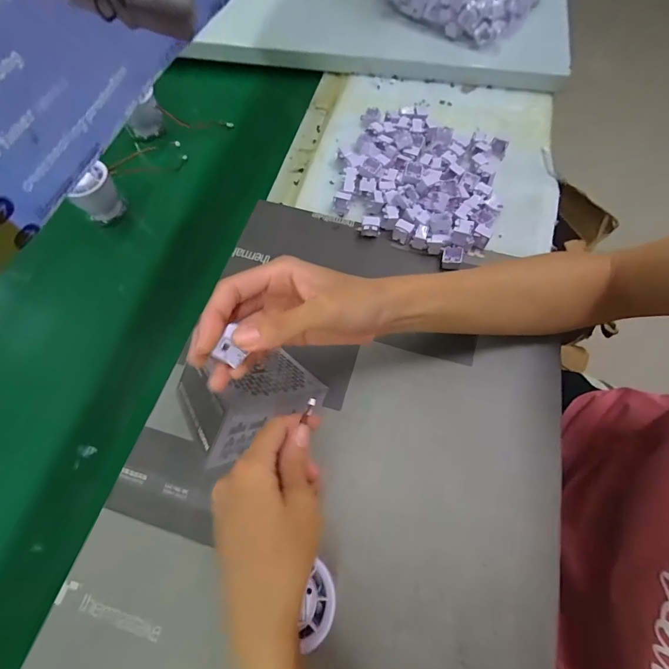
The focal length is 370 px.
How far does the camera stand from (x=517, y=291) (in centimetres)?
31.3

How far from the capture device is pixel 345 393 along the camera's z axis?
13.89 inches

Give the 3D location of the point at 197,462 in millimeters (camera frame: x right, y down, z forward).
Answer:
(-121, 113, 328)

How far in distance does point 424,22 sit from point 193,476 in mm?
697

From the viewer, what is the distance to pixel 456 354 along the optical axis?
37.0 cm

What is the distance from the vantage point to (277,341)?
0.756 ft

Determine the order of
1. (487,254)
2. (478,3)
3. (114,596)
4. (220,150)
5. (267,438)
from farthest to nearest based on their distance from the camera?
(220,150) → (478,3) → (487,254) → (114,596) → (267,438)

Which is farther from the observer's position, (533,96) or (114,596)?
(533,96)

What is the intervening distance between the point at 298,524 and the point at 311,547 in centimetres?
1.5

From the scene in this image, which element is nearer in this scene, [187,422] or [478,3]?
[187,422]

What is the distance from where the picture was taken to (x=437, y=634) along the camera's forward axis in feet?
0.886

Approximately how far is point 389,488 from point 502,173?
39.6cm

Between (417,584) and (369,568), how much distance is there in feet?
0.126

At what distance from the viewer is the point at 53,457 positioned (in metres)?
0.524

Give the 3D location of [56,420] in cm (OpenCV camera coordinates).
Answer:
(-40.0, 12.3, 53.5)

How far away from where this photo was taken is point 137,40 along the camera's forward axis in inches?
7.38

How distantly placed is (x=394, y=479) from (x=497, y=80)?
563 mm

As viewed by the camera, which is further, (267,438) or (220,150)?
(220,150)

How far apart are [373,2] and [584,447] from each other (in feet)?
2.421

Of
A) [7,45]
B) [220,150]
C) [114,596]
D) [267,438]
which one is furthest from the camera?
[220,150]

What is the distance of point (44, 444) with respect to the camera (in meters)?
0.521

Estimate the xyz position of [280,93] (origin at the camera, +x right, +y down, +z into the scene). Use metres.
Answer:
(-0.088, -0.388, 0.599)

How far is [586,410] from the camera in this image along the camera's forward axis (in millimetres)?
459
